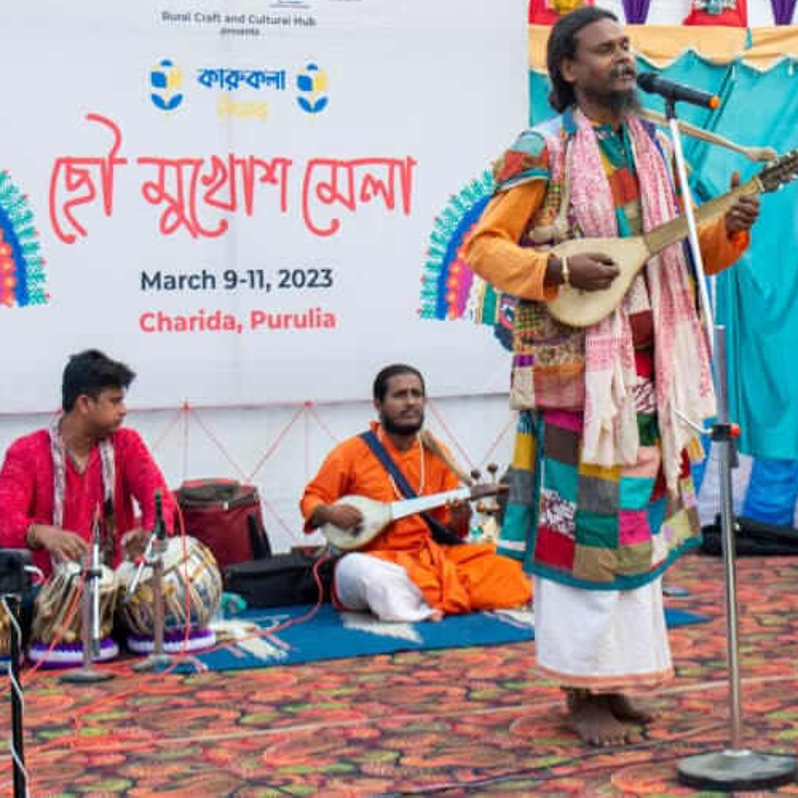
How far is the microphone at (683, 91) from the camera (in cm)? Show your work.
Edges: (636, 76), (718, 108)
True span across the view ~ 18.8 cm
Span in the image = sqrt((718 - 636)**2 + (108 - 76)**2) = 88 px
Focal length ~ 1750 px
Distance from the camera = focal length * true span / span in the image = 1750 * 18.8 / 88 = 373.9 cm
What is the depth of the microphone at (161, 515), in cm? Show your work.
Edges: (161, 489), (161, 542)
True span across the view ~ 16.3 cm
Span in the image = 542 - 489 = 53 px
Distance from the camera = focal length * true span / span in the image = 1750 * 16.3 / 53 = 538.2 cm
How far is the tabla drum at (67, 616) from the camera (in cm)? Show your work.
Edges: (72, 564), (72, 668)
True span across the view ~ 33.2 cm
Span in the image = 668 - 564 = 104 px
Distance from the camera = focal length * true span / span in the image = 1750 * 33.2 / 104 = 558.7 cm
